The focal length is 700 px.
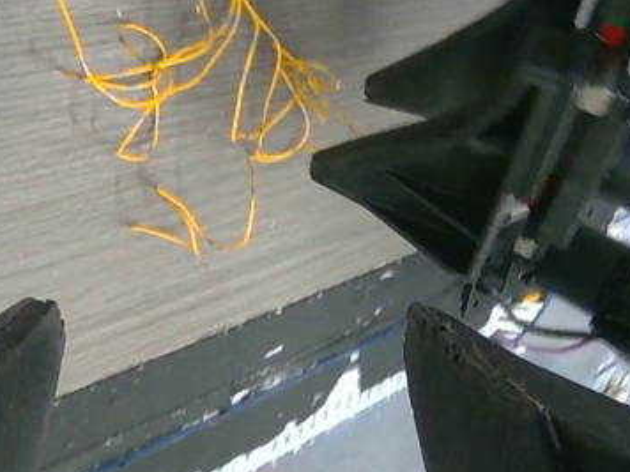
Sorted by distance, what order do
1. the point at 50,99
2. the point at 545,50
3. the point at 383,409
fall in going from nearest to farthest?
the point at 545,50, the point at 50,99, the point at 383,409

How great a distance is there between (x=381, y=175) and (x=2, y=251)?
150 millimetres

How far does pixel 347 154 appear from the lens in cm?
27.5

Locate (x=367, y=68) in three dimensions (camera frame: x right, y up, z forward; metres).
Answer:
(0.026, 0.085, 0.353)

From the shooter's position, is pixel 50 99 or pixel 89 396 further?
pixel 89 396

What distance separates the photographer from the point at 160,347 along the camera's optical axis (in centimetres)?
34.5

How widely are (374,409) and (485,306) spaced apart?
0.416 feet

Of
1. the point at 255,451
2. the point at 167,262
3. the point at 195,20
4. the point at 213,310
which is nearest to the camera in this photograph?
the point at 195,20

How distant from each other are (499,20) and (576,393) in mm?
210

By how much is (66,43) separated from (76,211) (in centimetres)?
6.9

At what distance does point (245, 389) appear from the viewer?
1.344ft

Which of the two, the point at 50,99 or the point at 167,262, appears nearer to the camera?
the point at 50,99

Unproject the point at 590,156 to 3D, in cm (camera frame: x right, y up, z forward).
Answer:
(8.5, 2.5, 22.3)

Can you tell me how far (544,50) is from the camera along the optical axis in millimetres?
201

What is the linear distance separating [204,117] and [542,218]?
0.468 ft

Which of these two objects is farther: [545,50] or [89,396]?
[89,396]

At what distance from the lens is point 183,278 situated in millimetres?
334

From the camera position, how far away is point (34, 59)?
0.235 meters

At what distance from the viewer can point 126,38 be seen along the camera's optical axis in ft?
0.836

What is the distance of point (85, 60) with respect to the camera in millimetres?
248

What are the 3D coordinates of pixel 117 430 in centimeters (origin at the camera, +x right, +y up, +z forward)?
(-10.2, -10.1, 35.2)

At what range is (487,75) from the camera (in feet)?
0.952

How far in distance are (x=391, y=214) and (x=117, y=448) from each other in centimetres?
19.6
